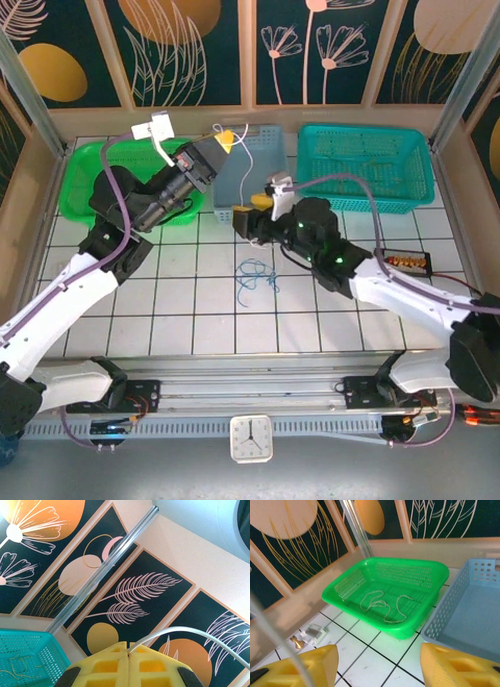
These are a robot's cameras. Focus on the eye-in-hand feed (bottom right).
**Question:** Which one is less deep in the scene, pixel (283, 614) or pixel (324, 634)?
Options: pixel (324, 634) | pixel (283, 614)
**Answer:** pixel (324, 634)

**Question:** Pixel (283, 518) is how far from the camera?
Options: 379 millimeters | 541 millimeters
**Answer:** 541 millimeters

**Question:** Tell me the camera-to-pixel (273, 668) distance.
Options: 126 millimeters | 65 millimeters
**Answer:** 65 millimeters

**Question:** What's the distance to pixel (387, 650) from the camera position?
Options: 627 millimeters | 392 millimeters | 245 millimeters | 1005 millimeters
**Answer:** 392 millimeters

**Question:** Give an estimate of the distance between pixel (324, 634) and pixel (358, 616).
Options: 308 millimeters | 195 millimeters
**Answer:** 195 millimeters

